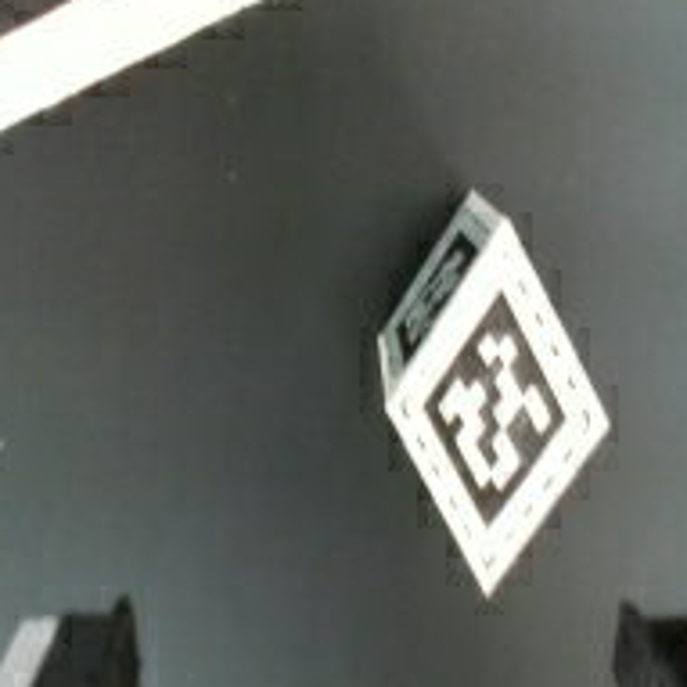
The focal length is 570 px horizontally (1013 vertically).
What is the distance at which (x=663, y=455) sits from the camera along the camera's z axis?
0.143 metres

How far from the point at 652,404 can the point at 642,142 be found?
3.6 cm

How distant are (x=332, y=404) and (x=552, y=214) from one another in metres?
0.059

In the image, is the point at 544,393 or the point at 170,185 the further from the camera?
the point at 170,185

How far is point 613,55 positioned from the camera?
13.1 centimetres

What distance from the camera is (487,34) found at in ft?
0.429

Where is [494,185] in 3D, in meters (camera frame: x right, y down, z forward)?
(0.036, -0.021, 0.135)

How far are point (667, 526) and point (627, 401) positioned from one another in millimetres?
22

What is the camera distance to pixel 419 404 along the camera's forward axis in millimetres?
111

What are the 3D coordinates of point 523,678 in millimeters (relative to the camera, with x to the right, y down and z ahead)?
(48, 50, 151)

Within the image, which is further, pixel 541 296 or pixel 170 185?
pixel 170 185

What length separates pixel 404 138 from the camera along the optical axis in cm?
13.4

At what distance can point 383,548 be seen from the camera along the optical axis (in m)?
0.147

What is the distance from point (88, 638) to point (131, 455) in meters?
0.074

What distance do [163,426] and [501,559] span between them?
0.273 ft

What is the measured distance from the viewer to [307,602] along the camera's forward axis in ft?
0.489

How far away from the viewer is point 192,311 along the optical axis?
13.9 centimetres

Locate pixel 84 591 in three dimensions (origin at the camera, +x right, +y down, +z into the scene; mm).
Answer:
(-68, 37, 149)

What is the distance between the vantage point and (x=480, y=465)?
11.3 cm

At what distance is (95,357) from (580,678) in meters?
0.134

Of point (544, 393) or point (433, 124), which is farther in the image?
point (433, 124)
